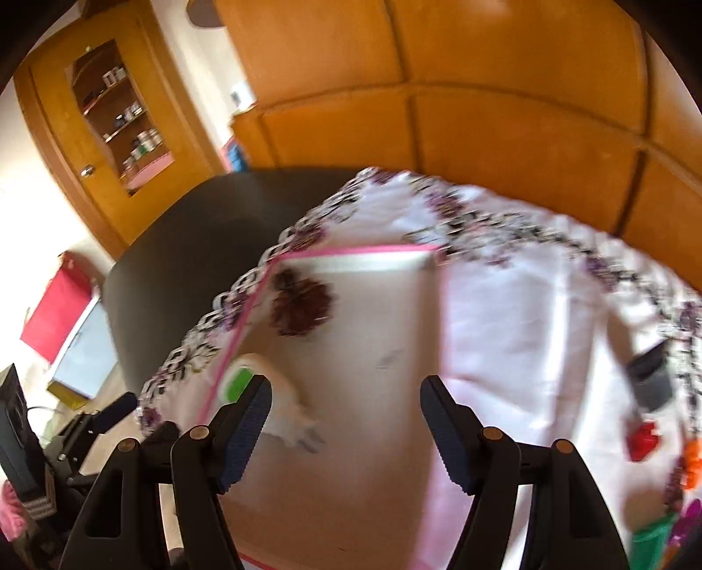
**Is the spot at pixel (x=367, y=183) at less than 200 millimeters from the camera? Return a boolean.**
false

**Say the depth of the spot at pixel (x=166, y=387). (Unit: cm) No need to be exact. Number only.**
26

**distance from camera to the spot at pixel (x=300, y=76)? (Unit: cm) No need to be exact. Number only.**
37

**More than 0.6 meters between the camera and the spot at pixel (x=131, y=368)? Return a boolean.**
false

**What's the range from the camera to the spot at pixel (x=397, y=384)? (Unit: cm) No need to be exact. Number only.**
20

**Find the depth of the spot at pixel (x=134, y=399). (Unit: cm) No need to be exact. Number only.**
18

